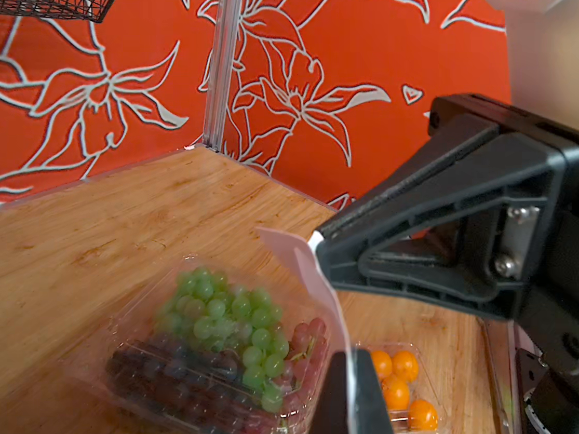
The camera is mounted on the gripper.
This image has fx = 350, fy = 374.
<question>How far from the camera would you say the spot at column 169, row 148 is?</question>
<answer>Around 32.2 inches</answer>
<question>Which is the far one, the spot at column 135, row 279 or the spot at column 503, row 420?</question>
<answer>The spot at column 135, row 279</answer>
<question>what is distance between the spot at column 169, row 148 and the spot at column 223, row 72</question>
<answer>Around 8.1 inches</answer>
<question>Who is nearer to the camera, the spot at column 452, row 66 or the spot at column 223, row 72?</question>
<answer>The spot at column 452, row 66</answer>
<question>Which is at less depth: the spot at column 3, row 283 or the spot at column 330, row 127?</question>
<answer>The spot at column 3, row 283</answer>
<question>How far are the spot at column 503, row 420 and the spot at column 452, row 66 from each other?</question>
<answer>Around 21.0 inches</answer>
